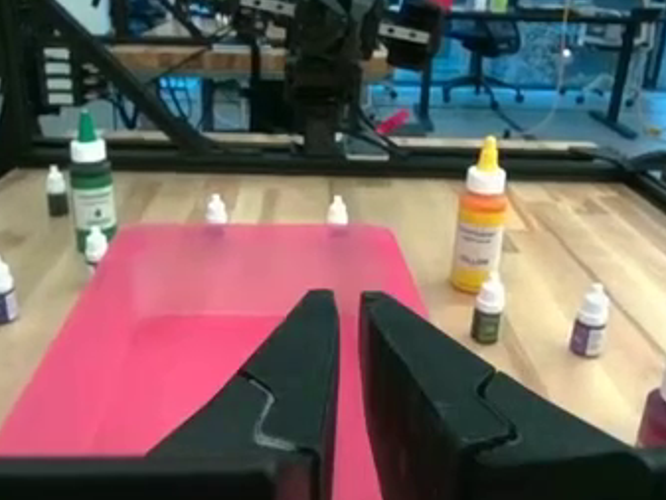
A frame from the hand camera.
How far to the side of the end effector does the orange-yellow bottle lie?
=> Right: 12.4 centimetres.
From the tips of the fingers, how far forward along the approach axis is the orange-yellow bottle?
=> 35.0 centimetres.
